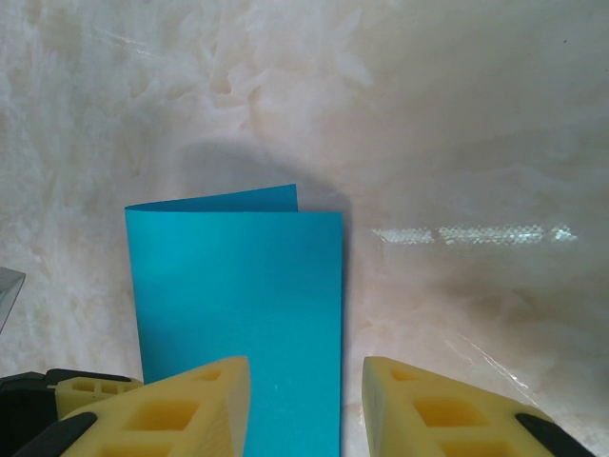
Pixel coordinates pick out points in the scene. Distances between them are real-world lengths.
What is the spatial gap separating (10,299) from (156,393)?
8.5cm

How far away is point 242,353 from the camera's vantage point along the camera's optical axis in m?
0.149

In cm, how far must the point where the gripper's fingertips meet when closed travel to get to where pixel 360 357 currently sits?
4.7

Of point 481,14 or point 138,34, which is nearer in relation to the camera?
point 481,14

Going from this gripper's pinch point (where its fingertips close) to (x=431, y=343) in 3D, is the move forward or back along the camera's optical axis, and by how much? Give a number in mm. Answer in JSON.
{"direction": "forward", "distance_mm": 26}

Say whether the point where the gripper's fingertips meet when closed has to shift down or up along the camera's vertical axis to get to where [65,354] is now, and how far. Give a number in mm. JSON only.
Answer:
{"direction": "down", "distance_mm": 69}

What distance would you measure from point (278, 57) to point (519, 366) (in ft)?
0.442

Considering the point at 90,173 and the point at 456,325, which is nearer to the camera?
the point at 456,325

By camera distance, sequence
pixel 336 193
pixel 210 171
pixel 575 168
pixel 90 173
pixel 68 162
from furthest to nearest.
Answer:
pixel 68 162, pixel 90 173, pixel 210 171, pixel 336 193, pixel 575 168

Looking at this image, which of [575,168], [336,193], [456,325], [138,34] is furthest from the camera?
[138,34]

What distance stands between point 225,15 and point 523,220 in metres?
0.146

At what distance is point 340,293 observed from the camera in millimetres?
135

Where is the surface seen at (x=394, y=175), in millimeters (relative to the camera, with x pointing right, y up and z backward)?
(29, 19, -122)

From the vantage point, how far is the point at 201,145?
18.0cm

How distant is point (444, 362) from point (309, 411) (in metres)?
0.059

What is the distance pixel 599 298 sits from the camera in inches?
3.62

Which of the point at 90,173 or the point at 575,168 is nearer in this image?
the point at 575,168

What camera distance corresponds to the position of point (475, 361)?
11.1 cm

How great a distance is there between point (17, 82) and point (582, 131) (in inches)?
16.83

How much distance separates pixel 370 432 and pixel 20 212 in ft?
1.336

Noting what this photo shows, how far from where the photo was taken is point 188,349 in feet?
0.507

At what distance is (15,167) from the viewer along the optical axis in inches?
14.17

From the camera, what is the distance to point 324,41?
0.438 ft

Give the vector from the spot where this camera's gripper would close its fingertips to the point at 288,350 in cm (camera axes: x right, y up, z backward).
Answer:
(-0.7, -1.0, -5.1)

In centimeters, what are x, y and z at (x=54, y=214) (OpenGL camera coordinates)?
(-20.7, 1.5, -30.6)

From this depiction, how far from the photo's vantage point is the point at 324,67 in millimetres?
135

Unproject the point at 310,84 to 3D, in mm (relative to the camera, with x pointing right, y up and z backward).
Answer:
(2, 55, -139)
